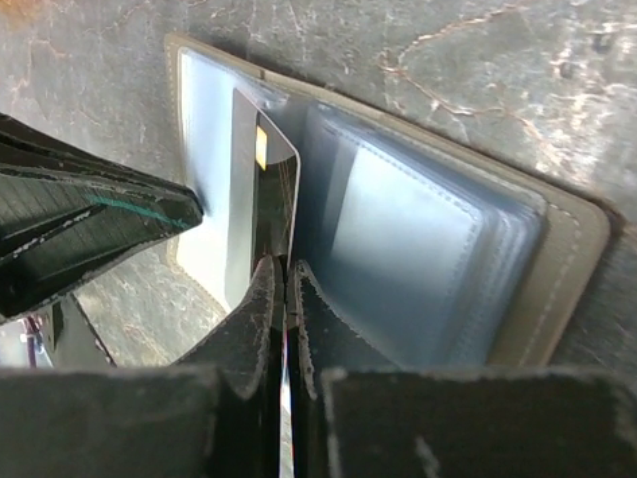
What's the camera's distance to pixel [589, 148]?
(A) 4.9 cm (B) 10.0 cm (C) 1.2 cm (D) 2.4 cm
(B) 10.0 cm

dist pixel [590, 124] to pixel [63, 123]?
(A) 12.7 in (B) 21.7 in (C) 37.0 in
(A) 12.7 in

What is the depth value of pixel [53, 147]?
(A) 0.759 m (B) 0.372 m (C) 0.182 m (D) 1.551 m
(C) 0.182 m

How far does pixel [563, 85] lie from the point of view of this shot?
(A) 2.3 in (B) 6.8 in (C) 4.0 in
(C) 4.0 in

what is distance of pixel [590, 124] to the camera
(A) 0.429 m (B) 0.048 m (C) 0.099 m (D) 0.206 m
(C) 0.099 m

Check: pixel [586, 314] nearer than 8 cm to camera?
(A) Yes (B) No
(B) No

